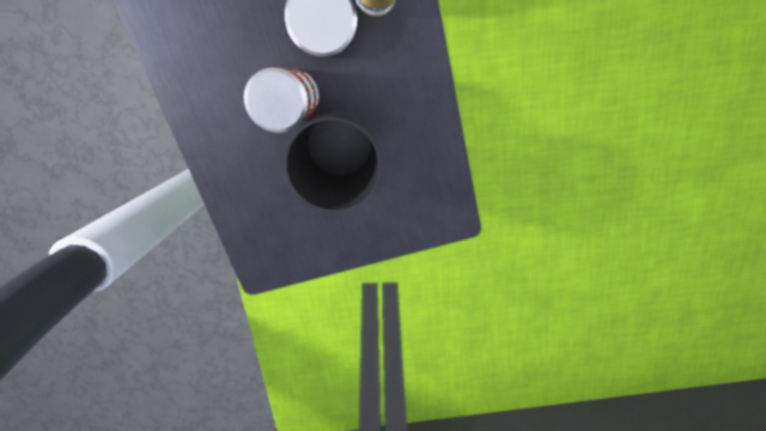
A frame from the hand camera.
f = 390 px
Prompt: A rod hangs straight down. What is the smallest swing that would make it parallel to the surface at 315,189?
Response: Around 2 degrees

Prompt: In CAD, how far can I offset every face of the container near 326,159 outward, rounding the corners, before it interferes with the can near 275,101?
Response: Around 0.005m

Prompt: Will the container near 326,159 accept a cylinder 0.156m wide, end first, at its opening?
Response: Nope

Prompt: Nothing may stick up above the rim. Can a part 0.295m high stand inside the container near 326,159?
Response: Nope

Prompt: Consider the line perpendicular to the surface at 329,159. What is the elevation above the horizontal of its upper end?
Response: Around 90 degrees

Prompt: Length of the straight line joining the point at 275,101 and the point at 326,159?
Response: Around 0.150m

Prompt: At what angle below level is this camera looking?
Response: Around 70 degrees

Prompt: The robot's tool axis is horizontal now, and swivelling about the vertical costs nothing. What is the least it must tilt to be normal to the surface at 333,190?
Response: Around 3 degrees

